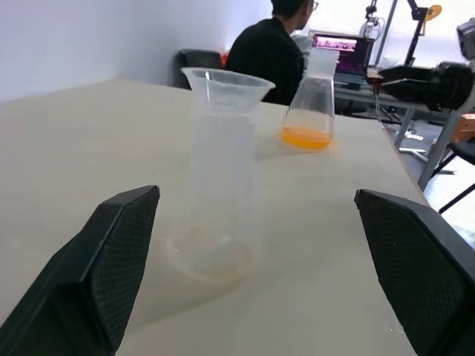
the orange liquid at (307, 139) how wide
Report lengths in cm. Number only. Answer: 3.2
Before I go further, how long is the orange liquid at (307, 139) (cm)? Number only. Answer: 8.2
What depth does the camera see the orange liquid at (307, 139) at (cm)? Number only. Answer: 48.4
